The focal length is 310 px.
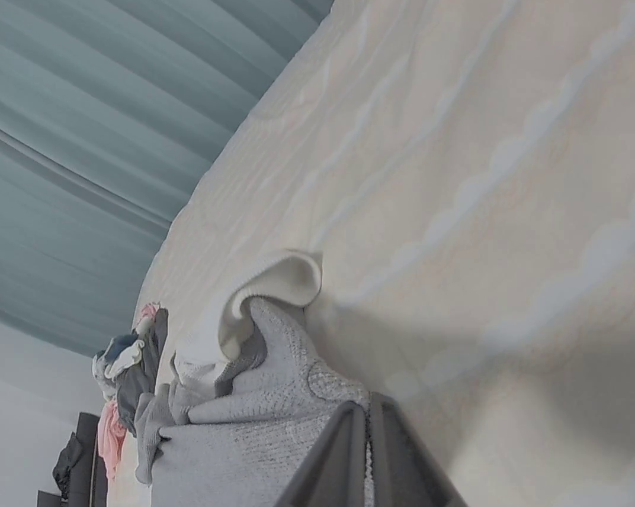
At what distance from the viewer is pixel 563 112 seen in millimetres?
115

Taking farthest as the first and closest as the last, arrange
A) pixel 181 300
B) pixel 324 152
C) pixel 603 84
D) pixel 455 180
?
pixel 181 300, pixel 324 152, pixel 455 180, pixel 603 84

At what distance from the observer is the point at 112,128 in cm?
124.1

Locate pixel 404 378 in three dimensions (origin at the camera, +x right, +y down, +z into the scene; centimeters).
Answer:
(4.4, 6.7, 15.1)

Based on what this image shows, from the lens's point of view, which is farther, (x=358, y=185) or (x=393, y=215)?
(x=358, y=185)

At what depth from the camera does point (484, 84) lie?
0.521 feet

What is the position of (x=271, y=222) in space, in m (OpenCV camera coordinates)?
(-0.058, -0.039, 0.384)

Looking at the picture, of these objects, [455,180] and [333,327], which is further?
[333,327]

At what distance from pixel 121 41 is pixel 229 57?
1.565 ft

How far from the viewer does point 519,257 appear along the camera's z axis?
0.122m

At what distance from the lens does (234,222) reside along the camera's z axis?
55.2 cm

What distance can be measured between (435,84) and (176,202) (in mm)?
1591

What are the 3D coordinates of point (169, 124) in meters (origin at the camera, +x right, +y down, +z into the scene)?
(-0.699, -0.582, 1.296)

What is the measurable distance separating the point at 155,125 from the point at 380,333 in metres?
1.502

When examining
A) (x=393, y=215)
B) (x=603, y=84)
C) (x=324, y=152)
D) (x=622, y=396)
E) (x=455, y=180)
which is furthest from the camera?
(x=324, y=152)

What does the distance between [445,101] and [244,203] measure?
0.420 metres

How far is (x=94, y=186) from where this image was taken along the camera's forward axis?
1.382 meters

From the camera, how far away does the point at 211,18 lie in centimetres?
104.5

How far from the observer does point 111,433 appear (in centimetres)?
74.1

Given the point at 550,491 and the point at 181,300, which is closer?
the point at 550,491

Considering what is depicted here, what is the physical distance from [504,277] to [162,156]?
1.589 meters

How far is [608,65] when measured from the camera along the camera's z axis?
0.308 feet

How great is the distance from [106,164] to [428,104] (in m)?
1.630
